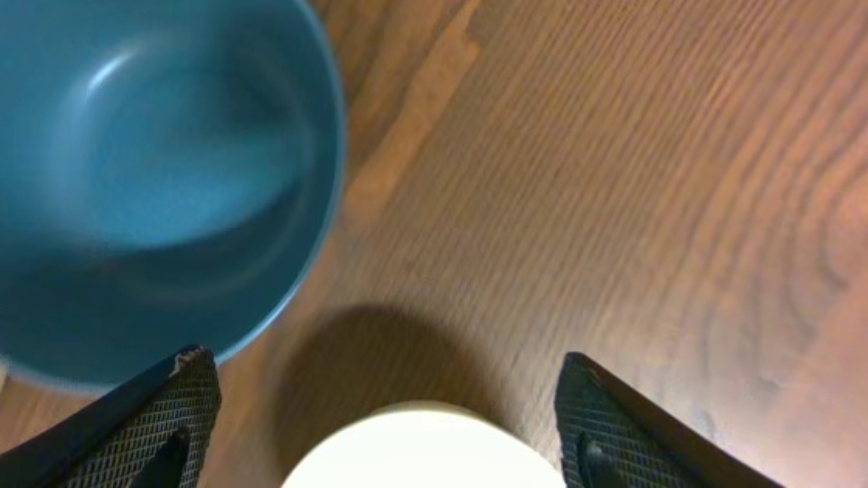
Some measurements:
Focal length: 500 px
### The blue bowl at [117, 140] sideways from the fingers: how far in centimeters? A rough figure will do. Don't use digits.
Left by thirteen centimetres

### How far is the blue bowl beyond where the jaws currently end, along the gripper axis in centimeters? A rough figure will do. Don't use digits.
Sixteen centimetres

